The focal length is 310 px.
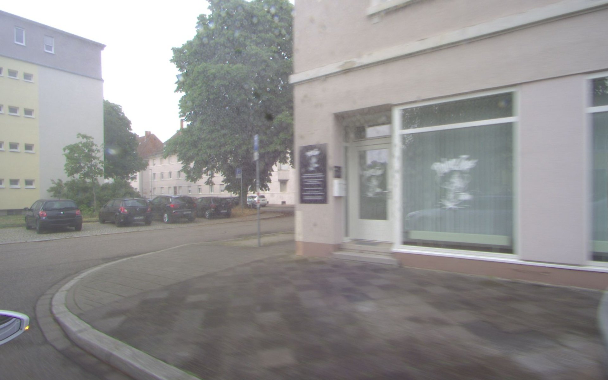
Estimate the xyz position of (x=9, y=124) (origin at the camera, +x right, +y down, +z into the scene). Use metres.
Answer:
(-23.10, -5.36, 24.40)

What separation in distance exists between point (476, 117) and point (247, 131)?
21096 millimetres

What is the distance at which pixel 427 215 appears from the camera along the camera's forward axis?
19.5ft

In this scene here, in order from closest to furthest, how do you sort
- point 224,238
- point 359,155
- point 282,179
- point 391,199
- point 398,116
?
point 398,116 → point 391,199 → point 359,155 → point 224,238 → point 282,179

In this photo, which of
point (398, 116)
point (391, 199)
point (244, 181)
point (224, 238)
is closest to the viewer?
point (398, 116)

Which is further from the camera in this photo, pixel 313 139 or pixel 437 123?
pixel 313 139

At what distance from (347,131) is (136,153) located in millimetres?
35988

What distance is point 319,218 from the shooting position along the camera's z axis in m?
6.80

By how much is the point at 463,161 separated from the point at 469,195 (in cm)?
57

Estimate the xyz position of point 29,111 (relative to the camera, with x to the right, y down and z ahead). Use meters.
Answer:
(-22.57, -6.66, 25.52)

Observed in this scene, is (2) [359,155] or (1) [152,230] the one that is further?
(1) [152,230]

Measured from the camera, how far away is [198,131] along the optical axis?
22.4 metres

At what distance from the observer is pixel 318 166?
22.2 feet

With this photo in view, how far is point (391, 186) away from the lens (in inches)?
265

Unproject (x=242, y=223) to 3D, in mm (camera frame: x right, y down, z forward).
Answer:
(-3309, 1436, 16722)

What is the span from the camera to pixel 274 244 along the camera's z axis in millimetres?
8380

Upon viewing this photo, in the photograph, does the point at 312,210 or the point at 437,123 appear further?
the point at 312,210

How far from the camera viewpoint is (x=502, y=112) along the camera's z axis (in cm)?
522

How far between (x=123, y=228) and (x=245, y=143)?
9.68 metres

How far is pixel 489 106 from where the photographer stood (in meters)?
5.32

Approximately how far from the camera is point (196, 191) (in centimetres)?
5835

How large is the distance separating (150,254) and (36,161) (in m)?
25.9

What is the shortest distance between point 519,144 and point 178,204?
16.9m
